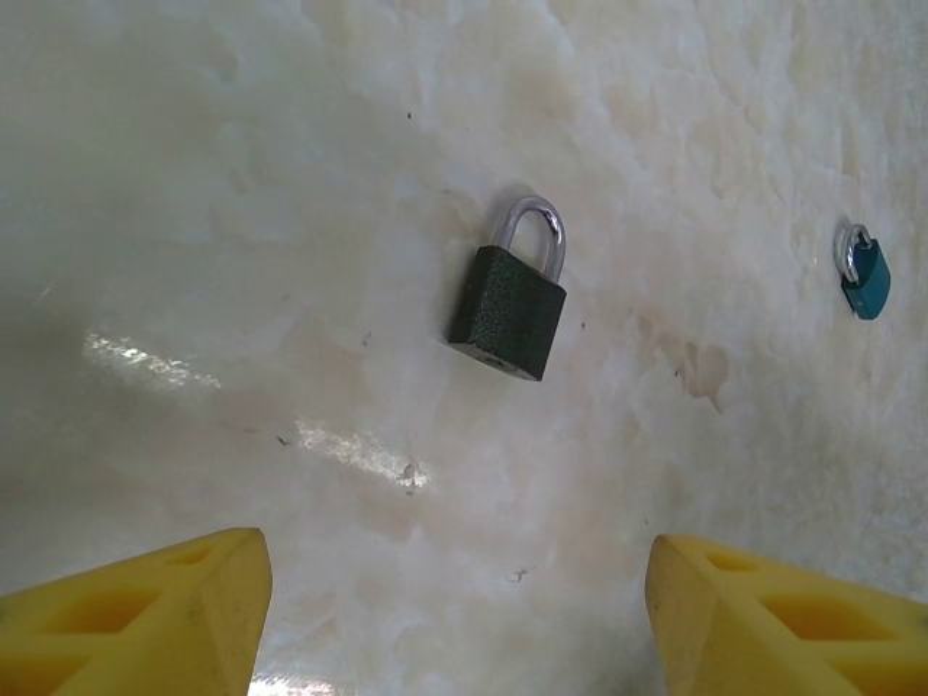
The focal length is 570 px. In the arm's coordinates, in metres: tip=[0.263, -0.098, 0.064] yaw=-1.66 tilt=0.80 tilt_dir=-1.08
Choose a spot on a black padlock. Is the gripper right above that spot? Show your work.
Black padlock: pixel (508, 308)
Spot straight below the gripper: (311, 489)
Offset right in the picture ~ 0.051 m
Offset up in the picture ~ 0.044 m
Picture right, in the arm's axes = (cos(yaw), sin(yaw)) = (cos(-1.66), sin(-1.66)) = (-0.089, -0.996)
Picture up, in the arm's axes = (-sin(yaw), cos(yaw)) = (0.996, -0.089)
Move = offset right * picture right + offset up * picture up = 0.051 * (-0.089, -0.996) + 0.044 * (0.996, -0.089) = (0.039, -0.055) m
Target = tip + move = (0.263, -0.098) + (0.039, -0.055) = (0.302, -0.153) m
Length of the move = sqrt(0.039**2 + (-0.055)**2) = 0.067 m
Lined up (within 0.02 m)? 0.067 >= 0.02, so no
